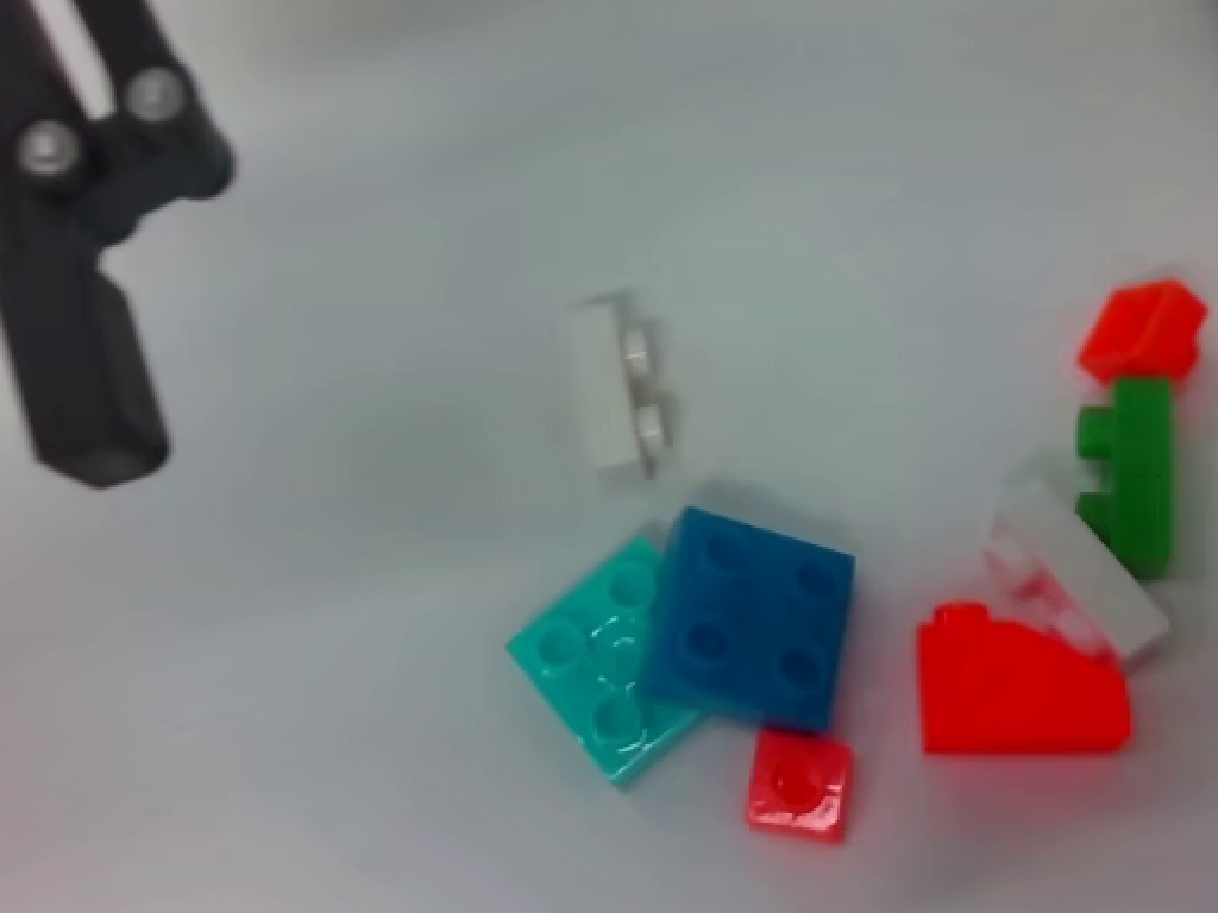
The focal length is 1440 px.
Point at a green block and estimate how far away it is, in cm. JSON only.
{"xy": [1128, 436], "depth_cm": 24.2}
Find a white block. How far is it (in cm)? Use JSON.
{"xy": [1043, 555], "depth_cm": 23.8}
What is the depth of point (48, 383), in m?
0.149
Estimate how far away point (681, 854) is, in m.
0.244
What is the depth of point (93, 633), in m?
0.276
